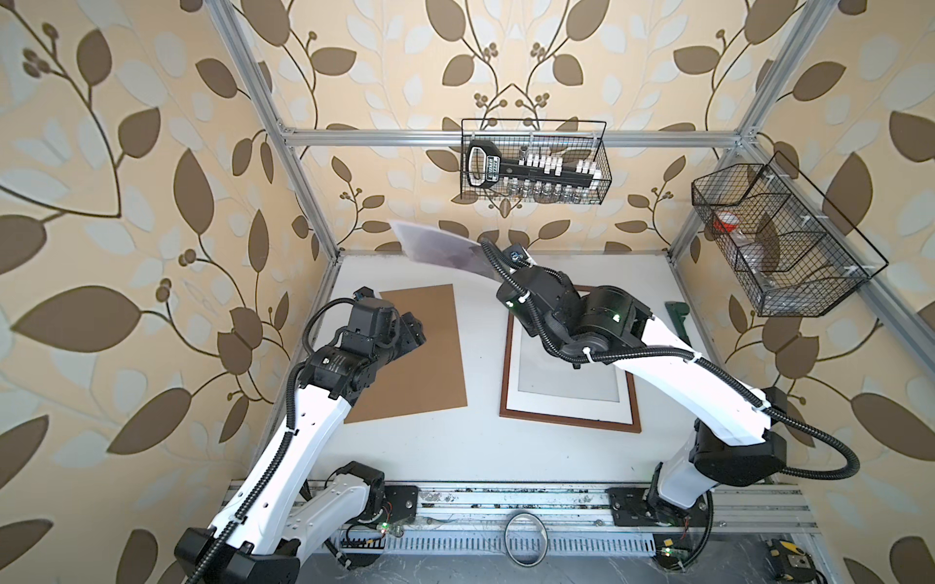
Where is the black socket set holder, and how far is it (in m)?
(486, 165), 0.862 m
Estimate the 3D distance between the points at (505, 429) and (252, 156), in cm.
89.4
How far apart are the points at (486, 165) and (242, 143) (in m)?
0.558
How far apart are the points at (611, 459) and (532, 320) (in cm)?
58.2
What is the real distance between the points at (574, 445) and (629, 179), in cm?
74.7
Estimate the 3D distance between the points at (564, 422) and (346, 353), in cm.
57.4
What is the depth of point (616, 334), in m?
0.392
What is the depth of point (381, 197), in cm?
109.5
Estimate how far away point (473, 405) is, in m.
0.897
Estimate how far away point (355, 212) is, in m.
1.136
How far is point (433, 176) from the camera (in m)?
1.034
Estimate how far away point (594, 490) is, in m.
0.784
